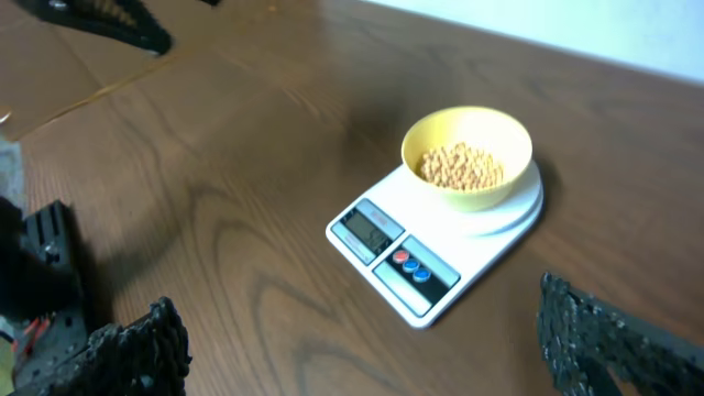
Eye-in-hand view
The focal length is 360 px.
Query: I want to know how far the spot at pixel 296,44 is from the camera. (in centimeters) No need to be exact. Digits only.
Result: 78
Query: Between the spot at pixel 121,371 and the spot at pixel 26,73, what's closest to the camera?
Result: spot at pixel 121,371
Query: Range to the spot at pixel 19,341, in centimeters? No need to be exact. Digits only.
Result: 36
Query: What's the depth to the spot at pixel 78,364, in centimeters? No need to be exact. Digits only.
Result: 6
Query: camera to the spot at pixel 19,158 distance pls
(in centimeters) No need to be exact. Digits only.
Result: 70
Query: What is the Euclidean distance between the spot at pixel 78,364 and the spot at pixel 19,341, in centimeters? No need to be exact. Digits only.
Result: 43
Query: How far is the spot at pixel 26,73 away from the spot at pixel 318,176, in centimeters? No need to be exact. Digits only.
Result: 70
